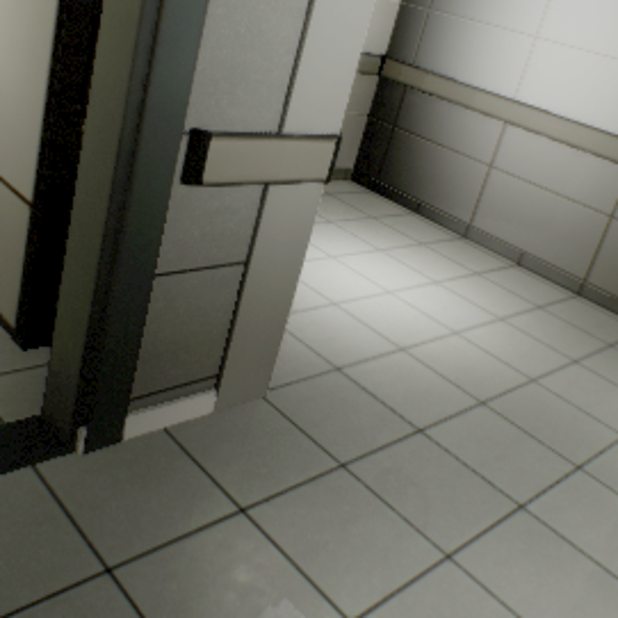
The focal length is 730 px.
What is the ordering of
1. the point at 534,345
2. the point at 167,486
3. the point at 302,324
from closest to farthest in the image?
the point at 167,486 < the point at 302,324 < the point at 534,345

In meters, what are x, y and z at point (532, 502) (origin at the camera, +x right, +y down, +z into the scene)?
(0.86, 0.73, 2.96)

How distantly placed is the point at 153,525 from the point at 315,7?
1710 millimetres

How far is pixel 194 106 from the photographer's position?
2.15 m

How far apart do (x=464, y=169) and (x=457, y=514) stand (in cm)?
361

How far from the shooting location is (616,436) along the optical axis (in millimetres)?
3607

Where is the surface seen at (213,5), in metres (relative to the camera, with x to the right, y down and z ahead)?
(-0.28, -0.88, 2.02)

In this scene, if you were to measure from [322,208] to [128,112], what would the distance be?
3685 mm

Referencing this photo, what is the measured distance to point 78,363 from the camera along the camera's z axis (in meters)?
2.36

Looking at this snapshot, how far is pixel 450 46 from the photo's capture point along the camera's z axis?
5.68m

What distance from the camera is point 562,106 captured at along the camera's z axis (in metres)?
5.16

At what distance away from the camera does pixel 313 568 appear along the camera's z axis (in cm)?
236

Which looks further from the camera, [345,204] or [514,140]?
[345,204]

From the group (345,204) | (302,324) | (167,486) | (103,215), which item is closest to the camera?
(103,215)

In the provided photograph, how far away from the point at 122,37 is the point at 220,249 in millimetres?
827

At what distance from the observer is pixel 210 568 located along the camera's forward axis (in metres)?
2.25

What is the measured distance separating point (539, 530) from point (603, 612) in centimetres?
36

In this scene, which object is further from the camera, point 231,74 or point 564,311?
point 564,311

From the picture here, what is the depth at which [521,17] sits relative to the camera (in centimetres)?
524

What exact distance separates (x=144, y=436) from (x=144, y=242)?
80cm

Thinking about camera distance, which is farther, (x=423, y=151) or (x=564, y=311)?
(x=423, y=151)

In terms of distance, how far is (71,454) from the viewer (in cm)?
251

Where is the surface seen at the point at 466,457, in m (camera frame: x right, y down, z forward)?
(0.65, 0.59, 3.12)
